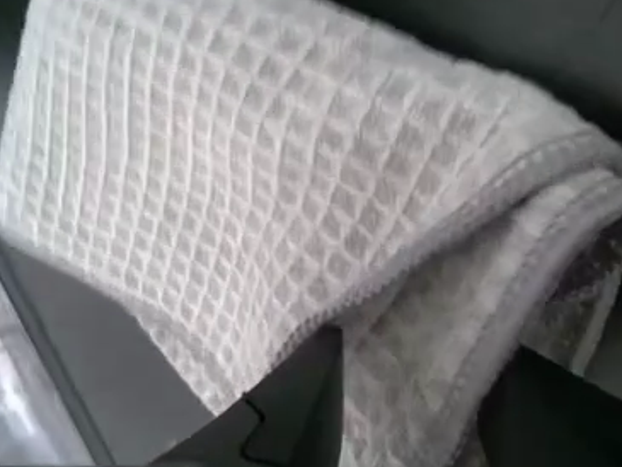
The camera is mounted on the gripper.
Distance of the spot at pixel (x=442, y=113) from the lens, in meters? 0.120 meters.
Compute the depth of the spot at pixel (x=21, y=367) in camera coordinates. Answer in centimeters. 29.2 centimeters.
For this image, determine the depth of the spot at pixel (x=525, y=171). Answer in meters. 0.105 meters.
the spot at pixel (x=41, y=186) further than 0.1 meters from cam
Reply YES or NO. YES.
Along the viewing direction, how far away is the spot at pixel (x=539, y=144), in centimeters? 10.6 centimeters.
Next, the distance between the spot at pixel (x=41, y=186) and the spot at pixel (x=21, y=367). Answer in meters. 0.127 meters.
